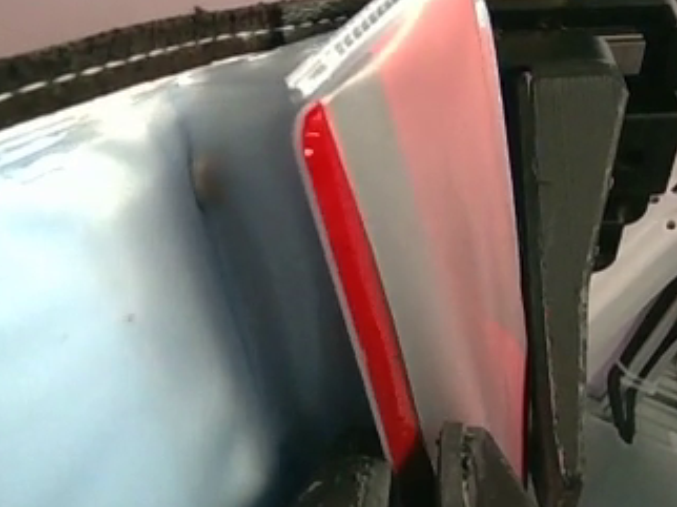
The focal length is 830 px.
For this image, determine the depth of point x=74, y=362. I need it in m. About 0.071 m.
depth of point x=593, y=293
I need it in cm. About 44.5 cm.
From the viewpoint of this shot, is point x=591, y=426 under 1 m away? Yep.
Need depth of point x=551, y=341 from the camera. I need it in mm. About 138 mm.
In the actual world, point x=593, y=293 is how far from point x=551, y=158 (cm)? About 31.6 cm.
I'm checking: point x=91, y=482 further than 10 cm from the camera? Nope.
